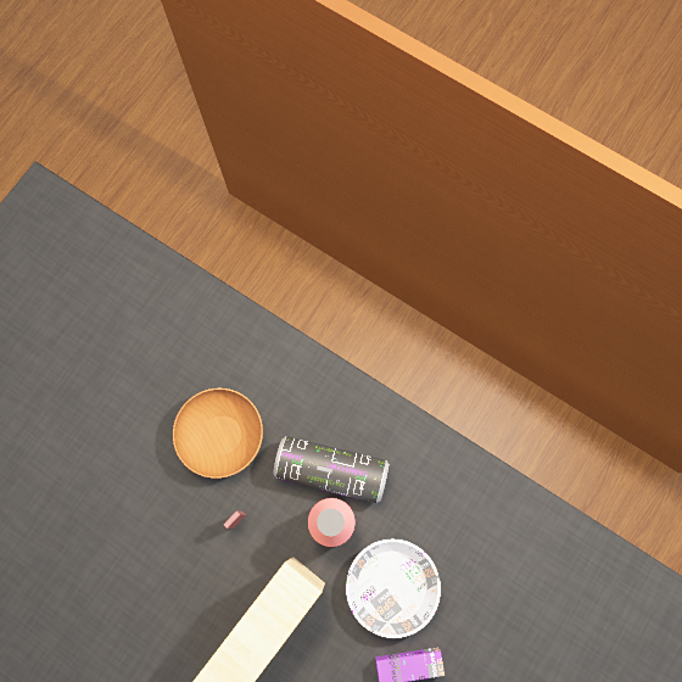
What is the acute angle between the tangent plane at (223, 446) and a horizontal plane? 0°
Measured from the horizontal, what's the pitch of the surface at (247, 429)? 28°
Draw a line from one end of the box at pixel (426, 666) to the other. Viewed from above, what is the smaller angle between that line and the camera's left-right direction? 8°
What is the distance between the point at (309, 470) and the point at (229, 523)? 11.1 centimeters
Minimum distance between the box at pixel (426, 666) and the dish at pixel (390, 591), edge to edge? 2.1 centimeters
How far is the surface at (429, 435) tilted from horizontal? 0°
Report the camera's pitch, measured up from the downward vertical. 14°
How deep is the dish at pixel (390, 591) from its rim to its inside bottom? 2.4 centimeters
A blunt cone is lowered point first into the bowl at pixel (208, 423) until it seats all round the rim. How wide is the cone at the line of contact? 10.7 centimeters
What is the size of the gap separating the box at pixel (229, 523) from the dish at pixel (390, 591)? 14.3 centimeters
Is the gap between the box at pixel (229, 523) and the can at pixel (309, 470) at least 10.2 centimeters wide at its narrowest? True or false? False
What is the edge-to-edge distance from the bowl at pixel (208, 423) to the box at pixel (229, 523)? 4.3 centimeters
